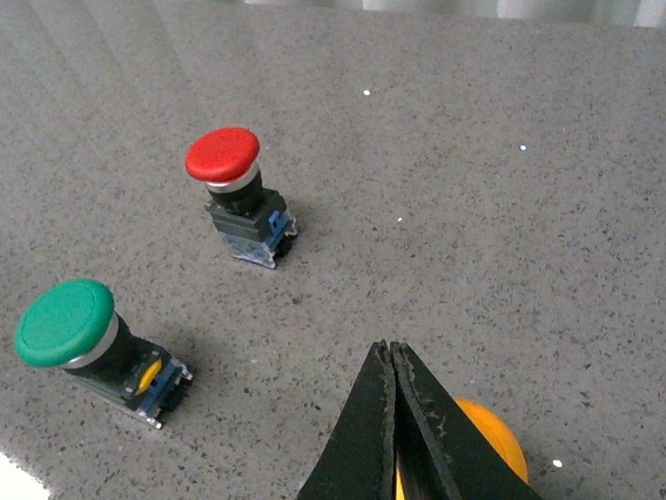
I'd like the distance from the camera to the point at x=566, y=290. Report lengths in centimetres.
23.1 centimetres

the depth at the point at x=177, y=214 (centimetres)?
32.3 centimetres

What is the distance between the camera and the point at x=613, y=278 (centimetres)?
23.1 centimetres

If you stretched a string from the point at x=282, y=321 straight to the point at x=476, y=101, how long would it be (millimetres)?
219 millimetres

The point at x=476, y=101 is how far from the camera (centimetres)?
34.3 centimetres

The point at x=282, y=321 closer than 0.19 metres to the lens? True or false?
False

